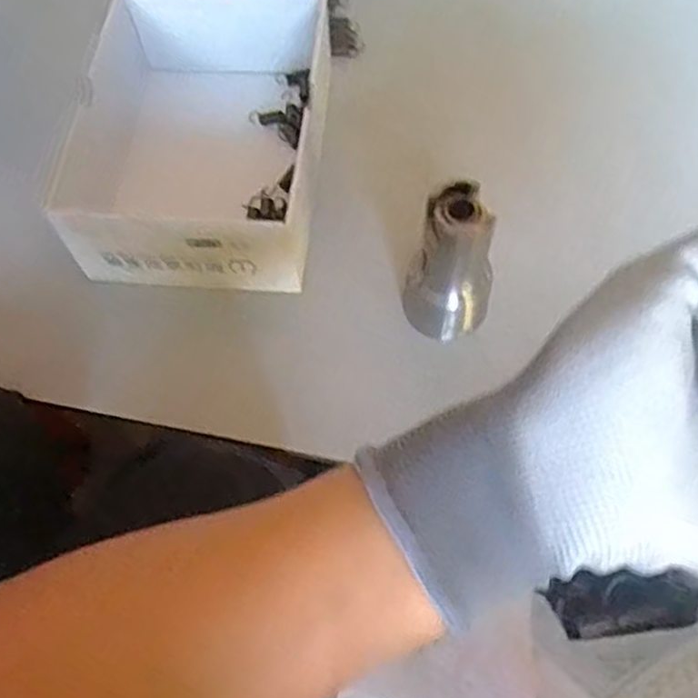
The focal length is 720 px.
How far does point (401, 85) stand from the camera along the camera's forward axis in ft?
1.667

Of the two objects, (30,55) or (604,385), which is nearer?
(604,385)

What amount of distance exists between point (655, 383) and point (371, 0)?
0.426 m

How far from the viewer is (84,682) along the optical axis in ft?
0.742

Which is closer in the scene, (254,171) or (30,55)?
(254,171)

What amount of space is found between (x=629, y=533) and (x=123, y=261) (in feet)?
1.049

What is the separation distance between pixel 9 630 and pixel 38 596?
0.013 m

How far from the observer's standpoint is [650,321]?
8.52 inches

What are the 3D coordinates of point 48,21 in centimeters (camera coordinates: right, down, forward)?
(-24.6, -26.7, 59.1)

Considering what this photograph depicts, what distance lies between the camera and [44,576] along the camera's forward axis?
0.810 feet

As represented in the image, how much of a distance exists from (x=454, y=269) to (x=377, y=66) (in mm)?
209

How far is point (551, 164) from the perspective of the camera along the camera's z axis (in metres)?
0.498

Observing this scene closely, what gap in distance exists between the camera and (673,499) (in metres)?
0.218

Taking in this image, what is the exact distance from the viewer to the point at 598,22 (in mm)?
526

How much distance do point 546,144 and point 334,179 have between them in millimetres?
148

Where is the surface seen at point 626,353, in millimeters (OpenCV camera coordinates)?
(81, 2, 214)

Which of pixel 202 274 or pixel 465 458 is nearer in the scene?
pixel 465 458

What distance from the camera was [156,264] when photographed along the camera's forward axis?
42.6cm

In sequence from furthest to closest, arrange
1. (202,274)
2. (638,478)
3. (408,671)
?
(408,671) > (202,274) > (638,478)

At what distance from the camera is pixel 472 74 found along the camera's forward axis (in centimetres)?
51.6

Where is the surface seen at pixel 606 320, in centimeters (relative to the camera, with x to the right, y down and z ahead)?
(7.7, -0.8, 21.9)

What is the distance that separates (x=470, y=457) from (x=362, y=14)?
1.380 ft

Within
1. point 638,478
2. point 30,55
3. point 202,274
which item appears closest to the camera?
point 638,478
